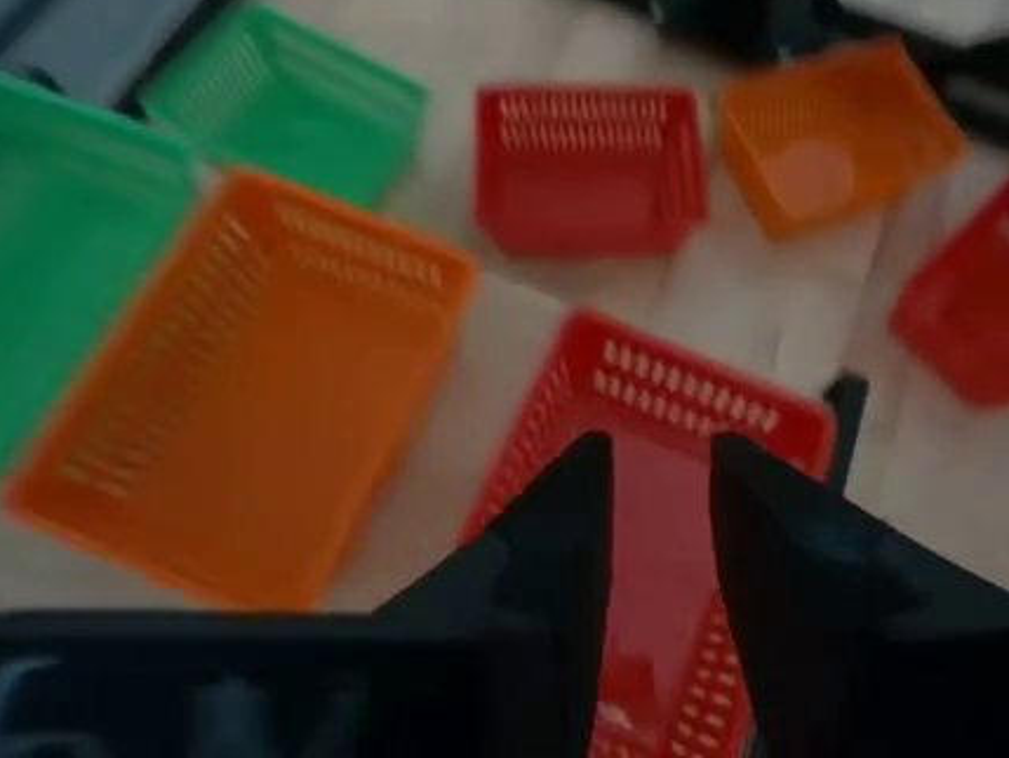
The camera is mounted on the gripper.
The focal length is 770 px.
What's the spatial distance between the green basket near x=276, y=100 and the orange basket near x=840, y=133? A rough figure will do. ~43 centimeters.
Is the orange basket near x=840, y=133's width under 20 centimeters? Yes.
